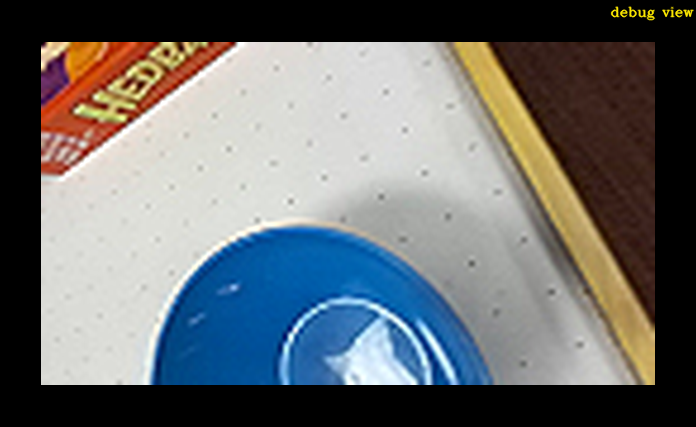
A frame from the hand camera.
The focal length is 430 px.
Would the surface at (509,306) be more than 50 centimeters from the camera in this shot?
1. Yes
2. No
2. No
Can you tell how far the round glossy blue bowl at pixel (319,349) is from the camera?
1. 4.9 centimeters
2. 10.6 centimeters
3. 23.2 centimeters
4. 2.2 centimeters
3. 23.2 centimeters
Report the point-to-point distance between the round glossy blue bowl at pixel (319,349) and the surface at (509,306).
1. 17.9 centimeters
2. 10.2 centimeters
2. 10.2 centimeters
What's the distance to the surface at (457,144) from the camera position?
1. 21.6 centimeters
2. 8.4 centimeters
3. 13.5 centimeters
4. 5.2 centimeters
1. 21.6 centimeters
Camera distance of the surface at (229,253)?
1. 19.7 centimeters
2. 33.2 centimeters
1. 19.7 centimeters
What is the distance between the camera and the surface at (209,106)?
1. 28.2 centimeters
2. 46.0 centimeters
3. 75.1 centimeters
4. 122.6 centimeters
1. 28.2 centimeters
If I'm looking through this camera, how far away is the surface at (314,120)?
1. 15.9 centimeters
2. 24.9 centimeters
2. 24.9 centimeters
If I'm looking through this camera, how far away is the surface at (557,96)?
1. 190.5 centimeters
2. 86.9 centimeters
2. 86.9 centimeters
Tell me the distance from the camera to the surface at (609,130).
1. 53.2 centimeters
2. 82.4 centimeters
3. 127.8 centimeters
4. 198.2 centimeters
2. 82.4 centimeters
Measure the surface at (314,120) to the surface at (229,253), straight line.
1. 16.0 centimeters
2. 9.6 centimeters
2. 9.6 centimeters
